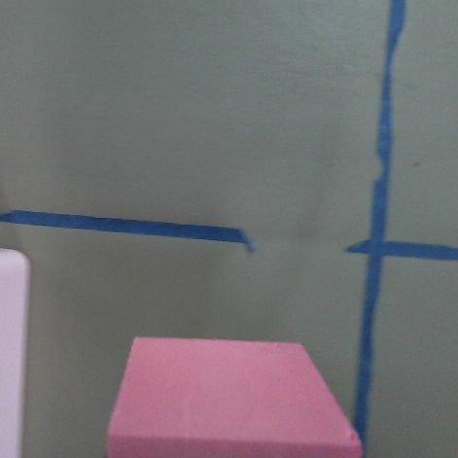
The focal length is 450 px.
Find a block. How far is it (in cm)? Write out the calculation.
Location: (199, 400)
Endpoints: (118, 399), (334, 399)
Apparent span = 334 - 118 = 216 px
Physical span ≈ 6.4 cm
Distance = focal length · physical span / apparent span = 450 · 6.4 / 216 = 13.3 cm
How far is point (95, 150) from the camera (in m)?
0.322
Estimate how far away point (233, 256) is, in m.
0.314
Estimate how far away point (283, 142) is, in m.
0.306
